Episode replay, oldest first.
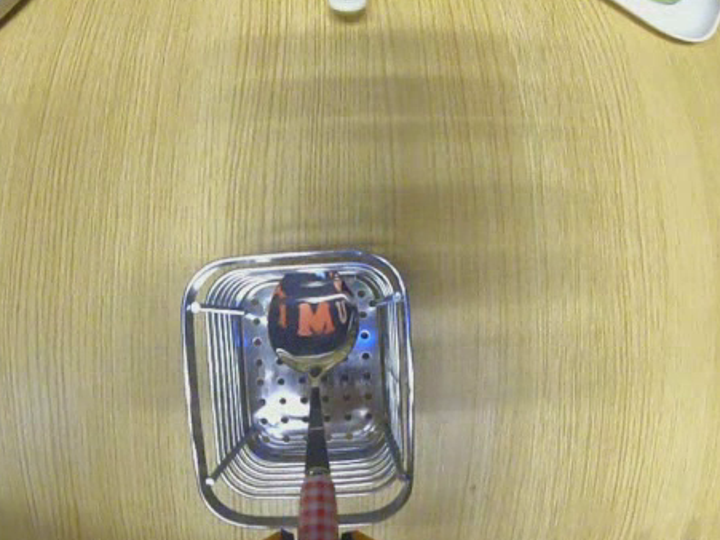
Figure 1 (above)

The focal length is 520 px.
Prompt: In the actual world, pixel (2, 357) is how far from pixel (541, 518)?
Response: distance from pixel (2, 357) to pixel (541, 518) is roughly 35.3 centimeters

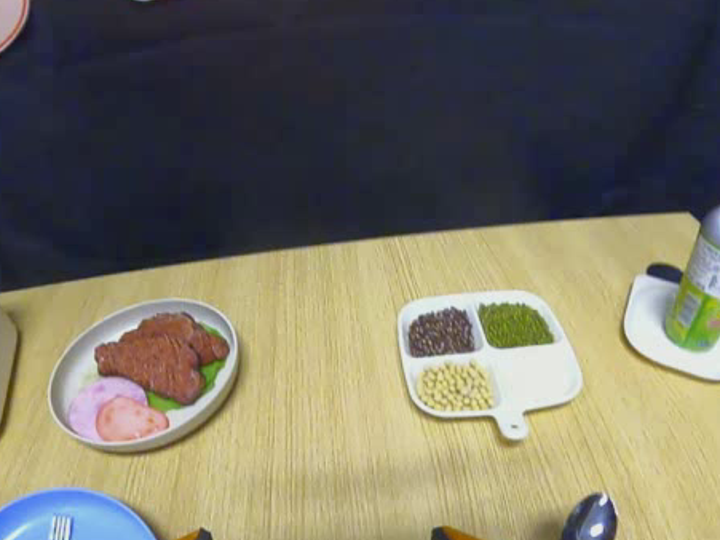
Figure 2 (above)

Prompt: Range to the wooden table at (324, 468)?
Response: Relative to the camera, the wooden table at (324, 468) sits at a depth of 38.5 centimeters.

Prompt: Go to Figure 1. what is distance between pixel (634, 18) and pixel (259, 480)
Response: The estimated distance from pixel (259, 480) to pixel (634, 18) is 41.9 centimeters.

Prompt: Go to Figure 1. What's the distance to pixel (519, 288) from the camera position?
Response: The distance between the lens and pixel (519, 288) is 27.6 centimeters.

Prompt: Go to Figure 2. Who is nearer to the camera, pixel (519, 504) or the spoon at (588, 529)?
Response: The nearer to the camera, of pixel (519, 504) and the spoon at (588, 529), is the spoon at (588, 529).

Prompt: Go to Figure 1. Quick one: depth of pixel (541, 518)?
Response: The estimated depth of pixel (541, 518) from the camera is 26.4 centimeters.

